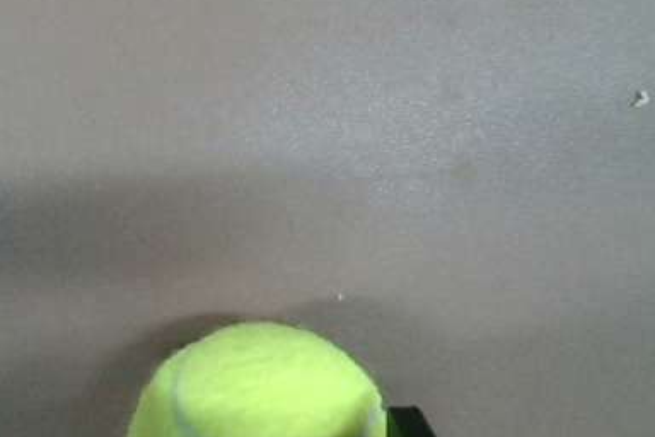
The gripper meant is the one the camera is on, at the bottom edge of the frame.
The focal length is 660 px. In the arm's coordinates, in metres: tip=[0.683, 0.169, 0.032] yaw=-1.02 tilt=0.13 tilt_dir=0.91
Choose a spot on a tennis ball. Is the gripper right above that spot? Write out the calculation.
Tennis ball: pixel (256, 436)
Going straight down, the gripper lands at: (192, 422)
Gap right in the image: about 0.016 m
Gap up in the image: about 0.003 m
Image right, in the arm's axes = (cos(yaw), sin(yaw)) = (cos(-1.02), sin(-1.02)) = (0.523, -0.852)
Image up, in the arm's axes = (-sin(yaw), cos(yaw)) = (0.852, 0.523)
Move = gap right * image right + gap up * image up = 0.016 * (0.523, -0.852) + 0.003 * (0.852, 0.523) = (0.011, -0.012) m
Goal = tip + move = (0.683, 0.169) + (0.011, -0.012) = (0.694, 0.157) m
Length of the move = sqrt(0.011^2 + (-0.012)^2) = 0.016 m
Lined up (within 0.02 m)? 0.016 < 0.02, so yes
